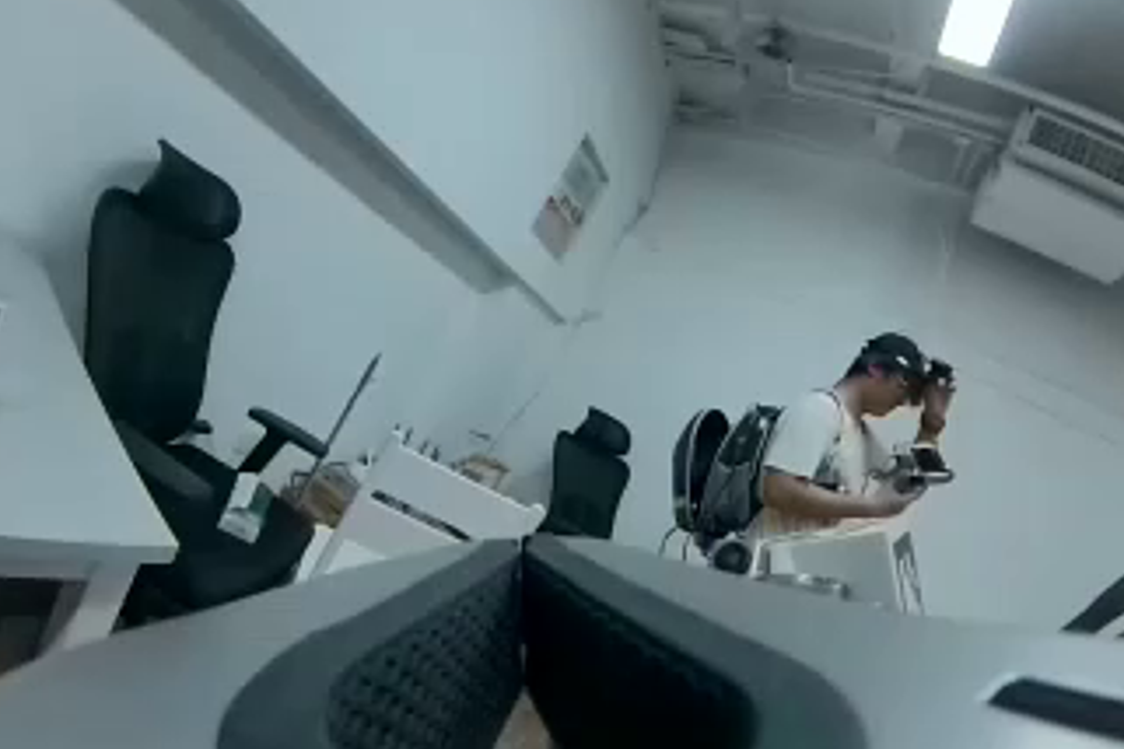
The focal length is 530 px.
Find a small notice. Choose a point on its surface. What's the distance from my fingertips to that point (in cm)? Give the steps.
Where the fingertips would meet: at (555, 545), depth ≈ 11.0 cm
Small notice: at (572, 190), depth ≈ 244.5 cm
Ahead = object depth - fingertip depth = 244.5 - 11.0 = 233.5 cm
Right of the fingertips ≈ 24.4 cm
Down from the fingertips ≈ -57.8 cm
Straight-line distance = sqrt(ahead^2 + right^2 + down^2) = sqrt(233.5^2 + 24.4^2 + (-57.8)^2) = 241.8 cm
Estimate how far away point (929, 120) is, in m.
2.086
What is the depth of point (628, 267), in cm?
291.5
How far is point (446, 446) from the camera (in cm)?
268.8
